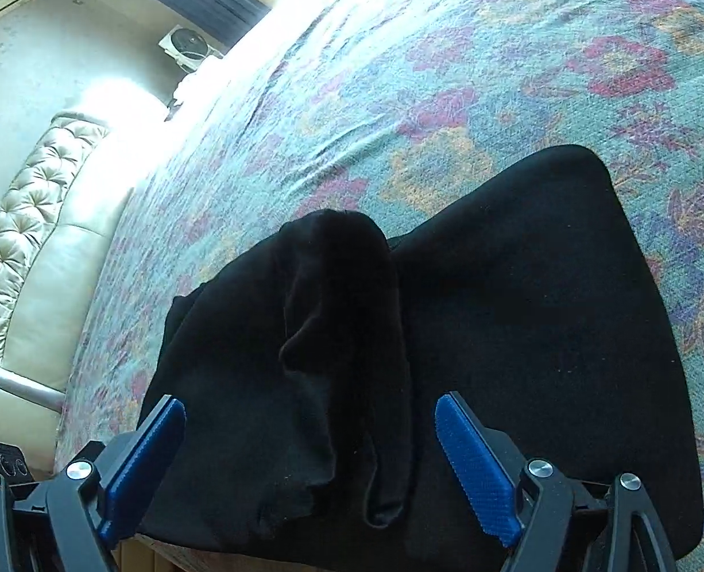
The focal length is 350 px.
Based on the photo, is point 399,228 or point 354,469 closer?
point 354,469

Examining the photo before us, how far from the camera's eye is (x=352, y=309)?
16.6 cm

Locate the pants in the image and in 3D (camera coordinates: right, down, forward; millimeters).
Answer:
(529,332), at (67, 17, 120)

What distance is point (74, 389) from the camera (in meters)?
0.765

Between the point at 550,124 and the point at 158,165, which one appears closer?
the point at 550,124

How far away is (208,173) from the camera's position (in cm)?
55.4

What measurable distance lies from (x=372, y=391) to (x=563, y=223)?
0.357 feet

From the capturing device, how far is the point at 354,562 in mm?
128

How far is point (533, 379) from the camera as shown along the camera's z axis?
11.3 centimetres

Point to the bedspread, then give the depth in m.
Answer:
[541, 45], 0.201 m

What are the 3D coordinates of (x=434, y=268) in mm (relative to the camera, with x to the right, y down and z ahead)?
(37, -8, 155)

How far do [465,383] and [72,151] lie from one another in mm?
1771

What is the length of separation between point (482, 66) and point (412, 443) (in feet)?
0.911

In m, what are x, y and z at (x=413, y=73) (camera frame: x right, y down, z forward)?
(0.063, -0.204, 0.292)

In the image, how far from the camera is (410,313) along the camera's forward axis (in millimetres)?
160

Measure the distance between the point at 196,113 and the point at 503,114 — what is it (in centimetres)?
104.0

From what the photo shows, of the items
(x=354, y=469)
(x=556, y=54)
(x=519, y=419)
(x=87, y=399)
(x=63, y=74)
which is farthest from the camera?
(x=63, y=74)

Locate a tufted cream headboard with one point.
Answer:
(24, 252)

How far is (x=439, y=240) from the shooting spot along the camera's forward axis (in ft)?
0.499

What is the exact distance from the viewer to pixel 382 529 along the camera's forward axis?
0.125 metres
